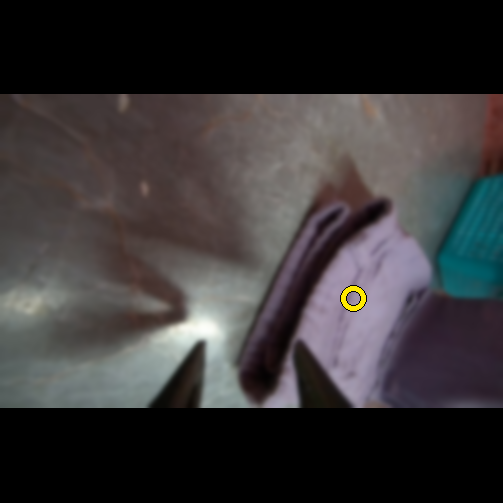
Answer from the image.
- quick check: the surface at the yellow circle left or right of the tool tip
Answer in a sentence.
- For the surface at the yellow circle, it's right.
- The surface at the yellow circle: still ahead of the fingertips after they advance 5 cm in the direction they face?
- Yes.
